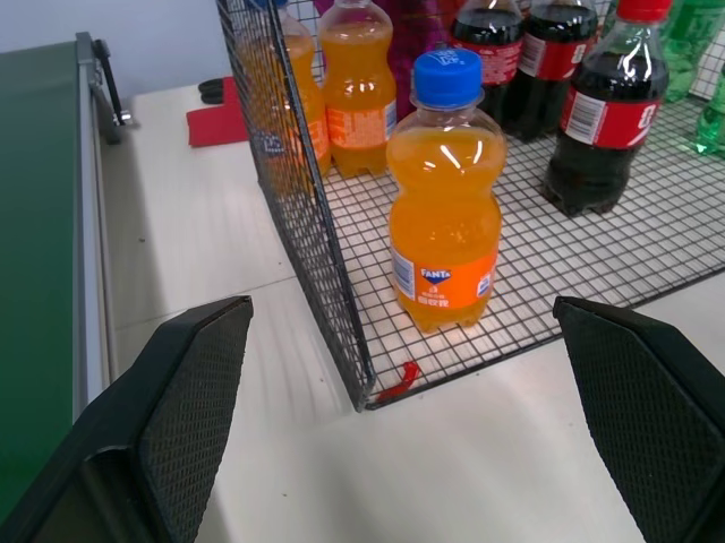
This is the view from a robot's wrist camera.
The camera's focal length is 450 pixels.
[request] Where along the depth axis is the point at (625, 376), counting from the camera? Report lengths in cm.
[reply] approx. 7.7 centimetres
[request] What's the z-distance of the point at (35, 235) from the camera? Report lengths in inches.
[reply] approx. 10.4 inches
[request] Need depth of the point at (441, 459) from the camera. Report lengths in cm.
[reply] approx. 23.4 centimetres
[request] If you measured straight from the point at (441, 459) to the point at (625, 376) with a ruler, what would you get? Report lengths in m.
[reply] approx. 0.176 metres
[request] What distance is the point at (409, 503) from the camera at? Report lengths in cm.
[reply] approx. 22.0 centimetres
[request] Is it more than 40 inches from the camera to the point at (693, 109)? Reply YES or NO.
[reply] NO
